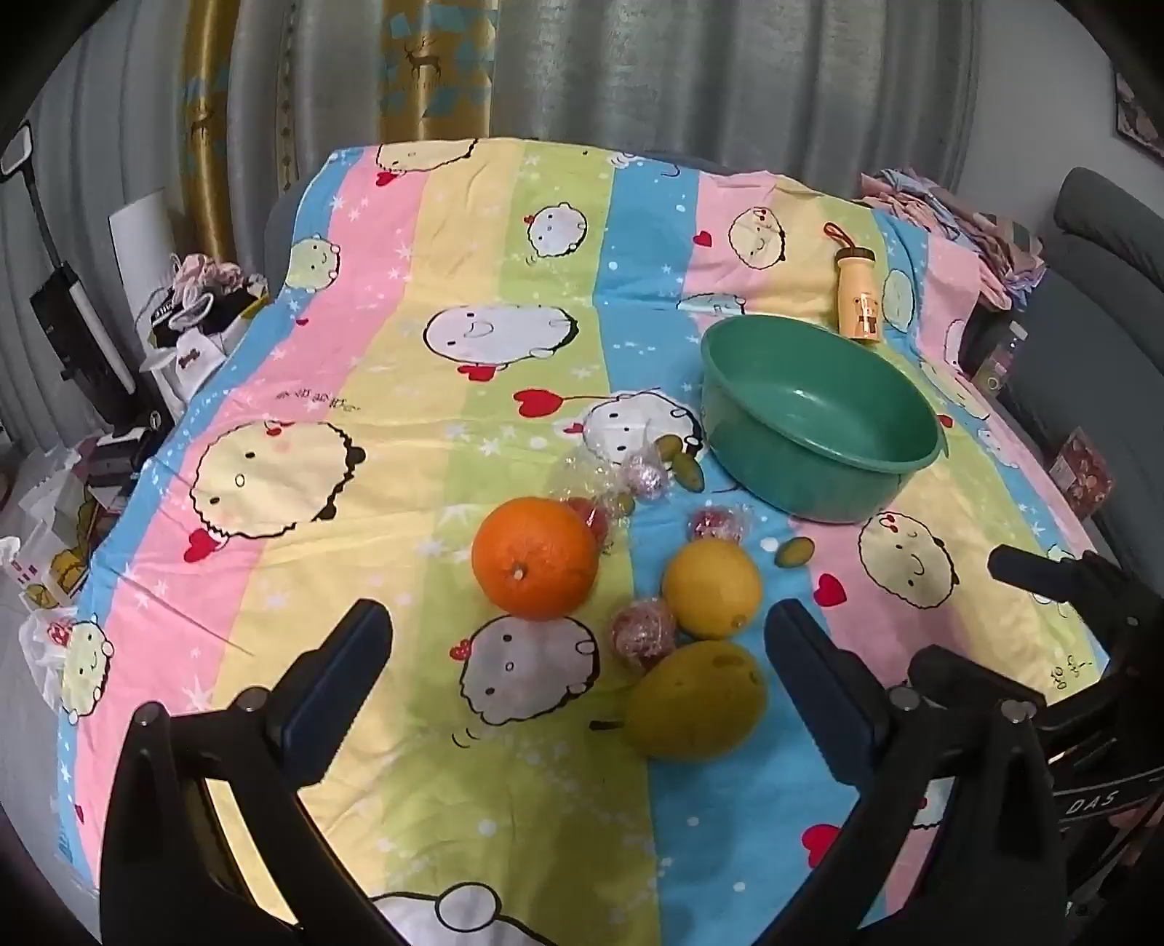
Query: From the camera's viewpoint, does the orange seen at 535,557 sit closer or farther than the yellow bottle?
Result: closer
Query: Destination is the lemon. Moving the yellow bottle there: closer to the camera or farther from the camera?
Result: closer
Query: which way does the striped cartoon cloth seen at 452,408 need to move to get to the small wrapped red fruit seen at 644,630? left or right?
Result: right
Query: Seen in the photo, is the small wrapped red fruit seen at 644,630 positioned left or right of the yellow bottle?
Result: left
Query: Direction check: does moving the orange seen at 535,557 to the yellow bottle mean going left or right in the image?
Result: right
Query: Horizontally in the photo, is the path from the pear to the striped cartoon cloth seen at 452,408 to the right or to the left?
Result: left
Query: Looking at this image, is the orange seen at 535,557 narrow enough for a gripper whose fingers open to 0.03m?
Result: no
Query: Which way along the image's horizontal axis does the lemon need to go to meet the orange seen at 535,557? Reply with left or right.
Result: left
